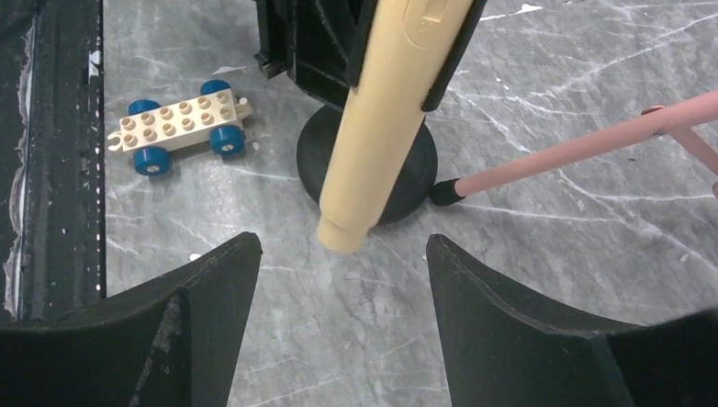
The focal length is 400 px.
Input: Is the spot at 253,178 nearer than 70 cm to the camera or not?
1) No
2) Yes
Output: 2
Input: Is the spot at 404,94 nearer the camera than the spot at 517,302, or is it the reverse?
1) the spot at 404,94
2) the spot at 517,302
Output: 2
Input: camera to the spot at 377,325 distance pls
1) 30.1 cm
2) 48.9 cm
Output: 1
